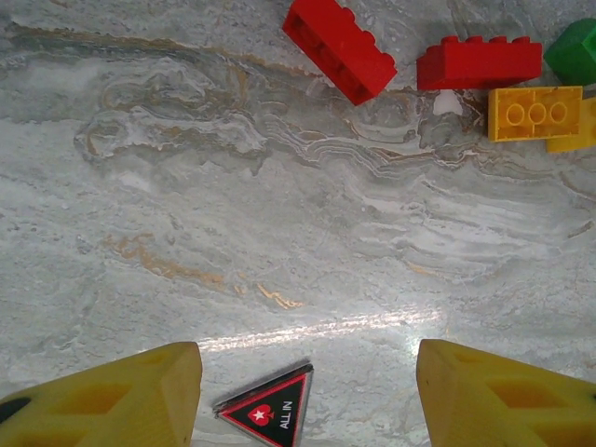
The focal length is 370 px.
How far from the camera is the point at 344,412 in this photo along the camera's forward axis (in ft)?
0.844

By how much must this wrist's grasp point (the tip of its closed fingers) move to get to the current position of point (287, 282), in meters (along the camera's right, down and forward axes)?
(-0.011, 0.003, 0.142)

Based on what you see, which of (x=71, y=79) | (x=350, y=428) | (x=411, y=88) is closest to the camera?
(x=71, y=79)

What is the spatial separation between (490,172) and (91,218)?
257 millimetres

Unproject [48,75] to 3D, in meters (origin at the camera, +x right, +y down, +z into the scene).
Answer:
(-0.135, -0.079, 0.192)

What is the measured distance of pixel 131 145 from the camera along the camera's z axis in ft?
0.673

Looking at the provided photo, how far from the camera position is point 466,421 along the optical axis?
6.6 centimetres

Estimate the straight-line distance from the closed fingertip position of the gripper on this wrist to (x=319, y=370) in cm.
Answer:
16.9

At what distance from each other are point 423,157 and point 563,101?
9.6cm

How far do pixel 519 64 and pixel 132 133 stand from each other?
0.226 metres

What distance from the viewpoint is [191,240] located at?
219 millimetres

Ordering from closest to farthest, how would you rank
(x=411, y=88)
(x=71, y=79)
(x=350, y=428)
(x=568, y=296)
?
(x=71, y=79) < (x=411, y=88) < (x=350, y=428) < (x=568, y=296)

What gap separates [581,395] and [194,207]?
0.640 ft

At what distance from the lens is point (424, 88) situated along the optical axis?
0.760 ft

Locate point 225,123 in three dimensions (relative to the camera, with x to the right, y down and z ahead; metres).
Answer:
(-0.045, -0.059, 0.214)

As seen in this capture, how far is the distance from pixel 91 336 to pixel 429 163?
9.37 inches

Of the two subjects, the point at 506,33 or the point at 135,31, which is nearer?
the point at 135,31

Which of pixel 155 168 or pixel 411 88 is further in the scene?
pixel 411 88

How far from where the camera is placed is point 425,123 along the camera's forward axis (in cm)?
23.8

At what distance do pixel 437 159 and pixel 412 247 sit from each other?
0.061 metres

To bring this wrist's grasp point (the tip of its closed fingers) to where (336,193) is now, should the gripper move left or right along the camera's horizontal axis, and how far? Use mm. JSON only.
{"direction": "right", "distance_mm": 20}

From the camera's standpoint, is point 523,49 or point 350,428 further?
point 350,428

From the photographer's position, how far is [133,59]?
0.653ft

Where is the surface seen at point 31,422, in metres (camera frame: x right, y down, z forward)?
(-0.043, 0.032, 0.058)

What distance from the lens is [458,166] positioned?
0.248 m

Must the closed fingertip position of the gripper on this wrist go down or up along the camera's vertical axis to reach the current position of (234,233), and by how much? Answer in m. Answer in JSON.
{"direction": "up", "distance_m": 0.029}

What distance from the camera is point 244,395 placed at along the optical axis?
23.8cm
